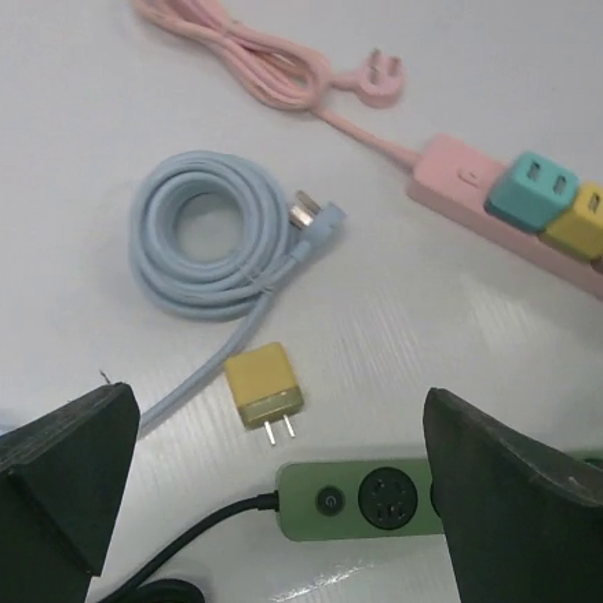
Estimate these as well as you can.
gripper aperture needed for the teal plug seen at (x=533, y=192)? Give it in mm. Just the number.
42
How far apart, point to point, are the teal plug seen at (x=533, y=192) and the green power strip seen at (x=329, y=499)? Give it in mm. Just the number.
226
